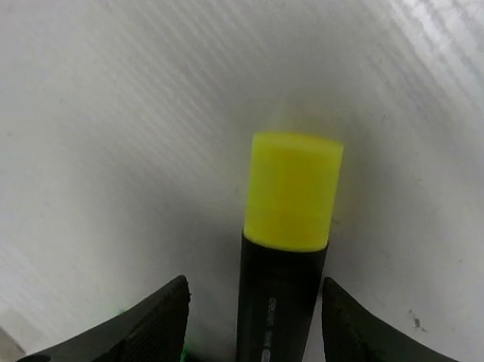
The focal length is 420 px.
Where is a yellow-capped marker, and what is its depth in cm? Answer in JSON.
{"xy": [296, 165], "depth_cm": 11.6}
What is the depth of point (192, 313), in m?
0.16
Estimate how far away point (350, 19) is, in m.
0.11
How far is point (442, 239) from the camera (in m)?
0.14
